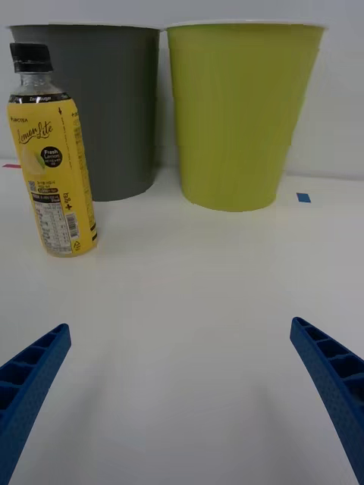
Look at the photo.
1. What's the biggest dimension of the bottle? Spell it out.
Twenty centimetres.
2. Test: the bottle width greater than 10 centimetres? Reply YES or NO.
NO.
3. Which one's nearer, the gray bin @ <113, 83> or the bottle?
The bottle.
